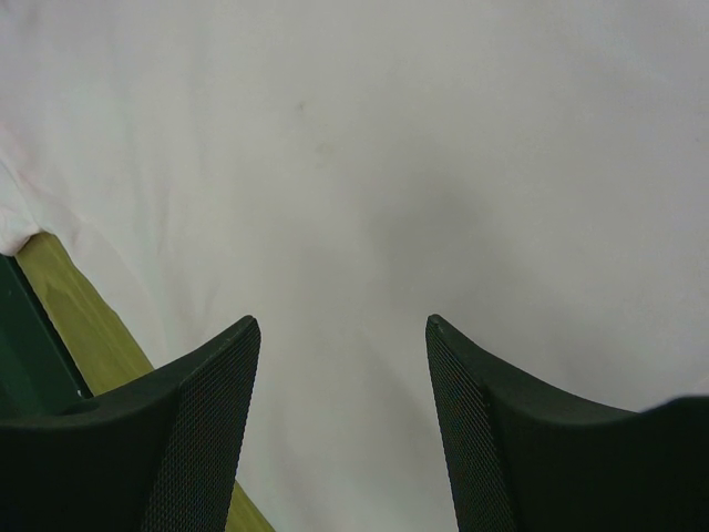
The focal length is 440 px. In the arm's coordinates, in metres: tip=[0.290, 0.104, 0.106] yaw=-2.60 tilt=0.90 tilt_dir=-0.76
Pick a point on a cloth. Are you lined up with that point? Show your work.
Cloth: pixel (338, 171)
Where the gripper would land if lowered straight down: (400, 301)
Error right in the picture ≈ -0.035 m
Error up in the picture ≈ 0.074 m
Picture right, in the arm's axes = (cos(yaw), sin(yaw)) = (cos(-2.60), sin(-2.60)) = (-0.857, -0.516)
Picture up, in the arm's axes = (-sin(yaw), cos(yaw)) = (0.516, -0.857)
Move = error right · picture right + error up · picture up = -0.035 · (-0.857, -0.516) + 0.074 · (0.516, -0.857) = (0.068, -0.045) m
Target = tip + move = (0.290, 0.104) + (0.068, -0.045) = (0.358, 0.059) m
Distance to move = √(0.068² + (-0.045)²) = 0.082 m
Lined up (within 0.02 m)? 0.082 ≥ 0.02, so no
